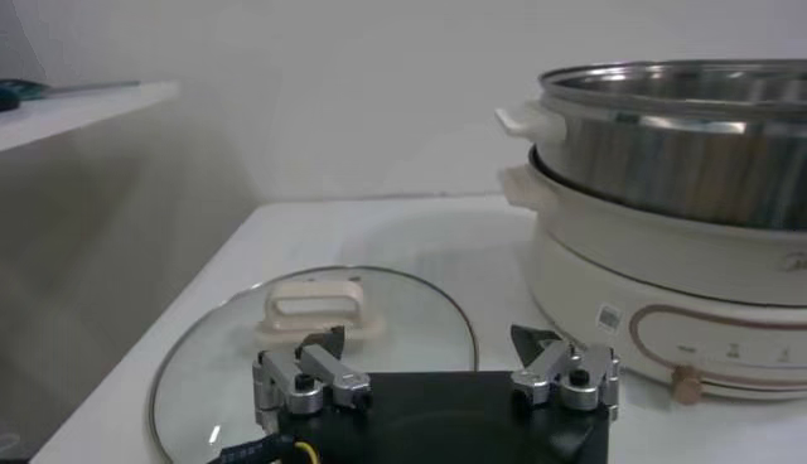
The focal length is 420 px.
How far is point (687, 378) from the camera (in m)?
0.29
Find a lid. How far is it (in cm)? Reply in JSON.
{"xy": [407, 328], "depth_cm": 40.8}
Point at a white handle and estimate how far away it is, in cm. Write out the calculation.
Pixel: (527, 121)
Endpoints: (499, 122), (564, 122)
Size in the image = 564 - 499 = 65 px
True size ~ 5.0 cm
Distance = focal length * true size / size in the image = 420 * 5.0 / 65 = 32.3 cm
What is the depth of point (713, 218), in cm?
25.1
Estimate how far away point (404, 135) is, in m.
0.68
